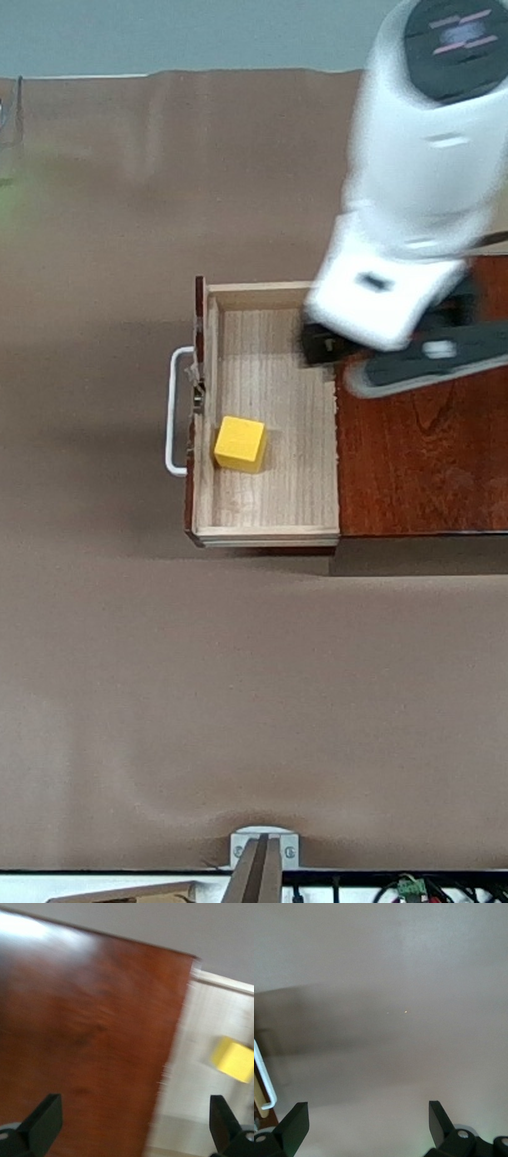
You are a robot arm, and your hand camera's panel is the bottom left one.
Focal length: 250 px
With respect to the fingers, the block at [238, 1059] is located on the right.
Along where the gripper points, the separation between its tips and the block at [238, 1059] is 9in.
